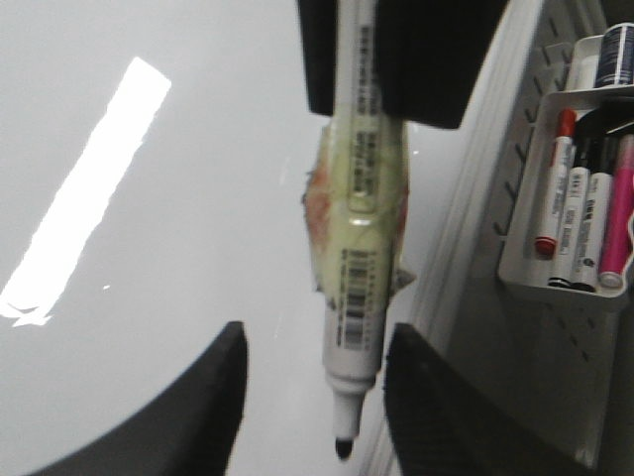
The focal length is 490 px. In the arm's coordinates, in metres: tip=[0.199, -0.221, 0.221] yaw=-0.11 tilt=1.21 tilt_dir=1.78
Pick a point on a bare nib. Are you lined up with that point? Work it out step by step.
Bare nib: at (344, 446)
Where the gripper would land, going straight down: (319, 359)
Offset right in the image ~ -0.010 m, ignoring height (the point only appears right of the landing spot because of the viewpoint)
Offset up in the image ~ -0.012 m
Image right, in the arm's axes = (cos(yaw), sin(yaw)) = (cos(-0.11), sin(-0.11)) = (0.994, -0.110)
Image up, in the arm's axes = (-sin(yaw), cos(yaw)) = (0.110, 0.994)
Move = offset right * image right + offset up * image up = -0.010 * (0.994, -0.110) + (-0.012) * (0.110, 0.994) = (-0.011, -0.011) m
New position = tip + move = (0.199, -0.221) + (-0.011, -0.011) = (0.188, -0.232) m
Distance to move = sqrt((-0.011)**2 + (-0.011)**2) = 0.016 m
Lined up (within 0.02 m)? 0.016 < 0.02, so yes
